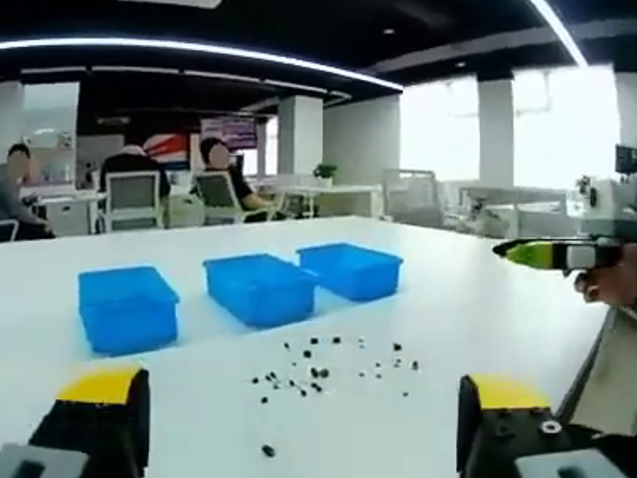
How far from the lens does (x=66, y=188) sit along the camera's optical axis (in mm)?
3121

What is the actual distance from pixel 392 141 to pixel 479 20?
7.761 ft

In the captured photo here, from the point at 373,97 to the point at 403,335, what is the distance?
17.201ft

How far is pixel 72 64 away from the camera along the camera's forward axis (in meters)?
3.471

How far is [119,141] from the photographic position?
14.587ft

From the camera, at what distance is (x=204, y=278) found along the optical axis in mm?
638

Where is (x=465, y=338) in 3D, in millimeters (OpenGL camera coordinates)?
(184, -126, -403)

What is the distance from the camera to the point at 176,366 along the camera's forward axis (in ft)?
1.076

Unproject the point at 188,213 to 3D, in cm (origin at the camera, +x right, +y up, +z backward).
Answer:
(-119.1, 22.8, -307.5)

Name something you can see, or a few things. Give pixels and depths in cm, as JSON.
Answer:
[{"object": "white table", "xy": [437, 453], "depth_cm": 21.6}]

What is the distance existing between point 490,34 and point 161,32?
364.2cm

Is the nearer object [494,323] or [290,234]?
[494,323]

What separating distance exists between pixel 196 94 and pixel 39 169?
2.610 metres

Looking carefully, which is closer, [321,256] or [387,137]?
[321,256]

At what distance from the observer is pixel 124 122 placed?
174.83 inches

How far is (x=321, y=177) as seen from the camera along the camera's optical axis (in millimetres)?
4932

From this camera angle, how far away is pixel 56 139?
301.1cm

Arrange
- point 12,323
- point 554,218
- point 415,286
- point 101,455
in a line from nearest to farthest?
point 101,455, point 12,323, point 415,286, point 554,218
